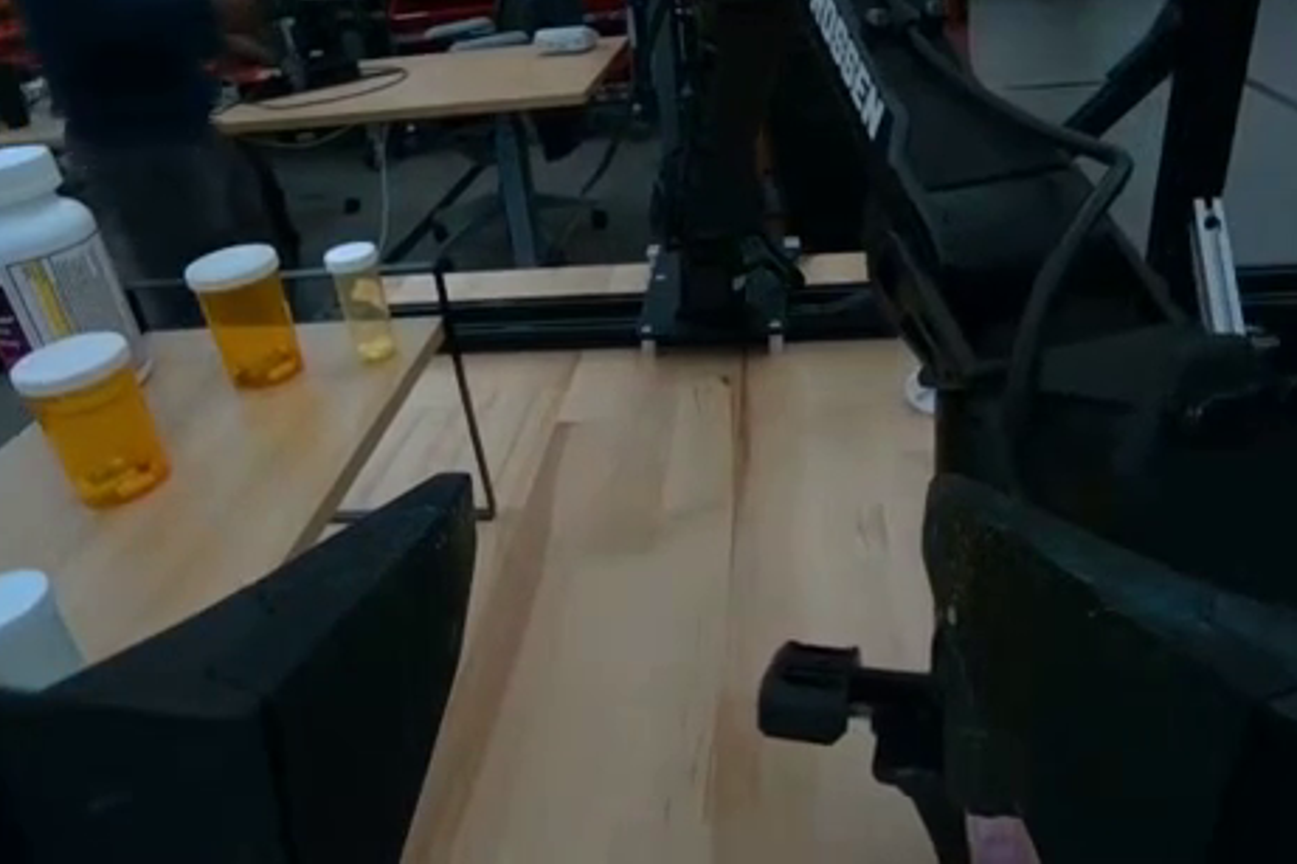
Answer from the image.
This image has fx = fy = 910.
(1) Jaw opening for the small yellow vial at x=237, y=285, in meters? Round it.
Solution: roughly 0.04 meters
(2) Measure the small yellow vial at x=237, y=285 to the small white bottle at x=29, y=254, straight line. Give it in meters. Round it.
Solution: roughly 0.10 meters
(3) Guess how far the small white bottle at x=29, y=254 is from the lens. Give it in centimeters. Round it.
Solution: roughly 44 centimeters
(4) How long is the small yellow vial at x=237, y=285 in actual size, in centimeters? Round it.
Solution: roughly 8 centimeters
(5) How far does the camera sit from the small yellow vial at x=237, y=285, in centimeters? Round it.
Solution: roughly 46 centimeters
